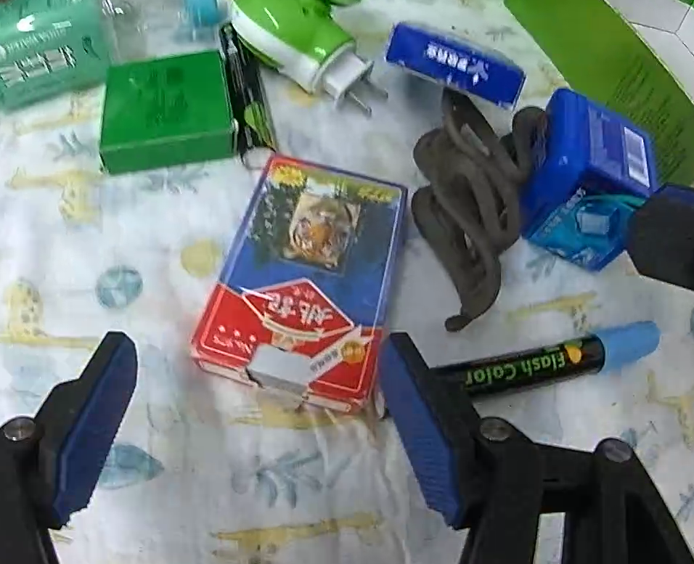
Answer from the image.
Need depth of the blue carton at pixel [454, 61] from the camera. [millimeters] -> The depth of the blue carton at pixel [454, 61] is 147 mm.
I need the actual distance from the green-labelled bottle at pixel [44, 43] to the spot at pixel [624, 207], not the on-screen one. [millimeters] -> Taking depth into account, the green-labelled bottle at pixel [44, 43] and the spot at pixel [624, 207] are 266 mm apart.
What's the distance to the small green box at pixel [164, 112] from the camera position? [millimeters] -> In camera coordinates, the small green box at pixel [164, 112] has a depth of 168 mm.
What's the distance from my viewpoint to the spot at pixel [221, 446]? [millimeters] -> The spot at pixel [221, 446] appears at a camera distance of 137 mm.
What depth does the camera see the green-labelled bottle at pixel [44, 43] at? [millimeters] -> Along the camera's viewing axis, the green-labelled bottle at pixel [44, 43] is 152 mm out.
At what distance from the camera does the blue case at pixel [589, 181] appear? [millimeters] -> Measured from the camera, the blue case at pixel [589, 181] is 148 mm away.
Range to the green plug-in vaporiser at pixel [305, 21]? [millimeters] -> The distance between the lens and the green plug-in vaporiser at pixel [305, 21] is 174 mm.
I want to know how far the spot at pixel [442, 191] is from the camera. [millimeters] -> Seen from the camera, the spot at pixel [442, 191] lies at a depth of 155 mm.
